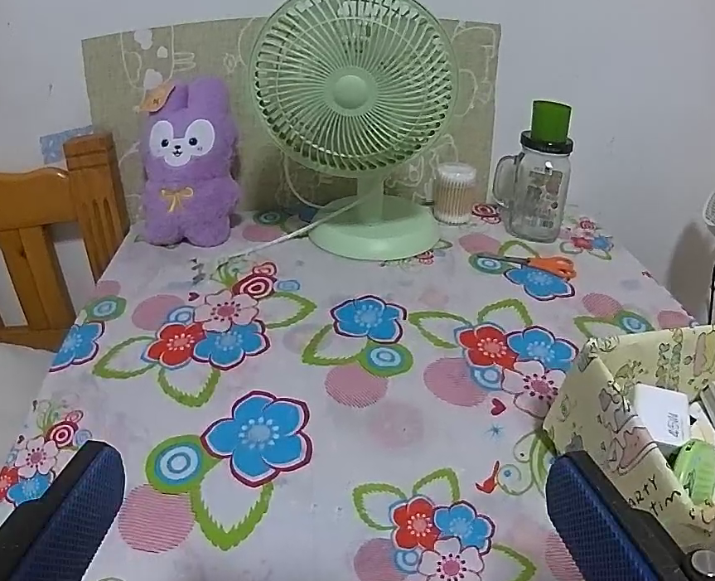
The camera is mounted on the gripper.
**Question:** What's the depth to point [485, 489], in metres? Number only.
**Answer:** 0.336

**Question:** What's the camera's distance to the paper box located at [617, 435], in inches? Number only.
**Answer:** 10.7

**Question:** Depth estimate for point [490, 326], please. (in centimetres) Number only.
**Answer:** 50.6

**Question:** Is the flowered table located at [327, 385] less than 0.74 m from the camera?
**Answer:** yes

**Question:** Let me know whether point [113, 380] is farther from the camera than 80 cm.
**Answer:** no

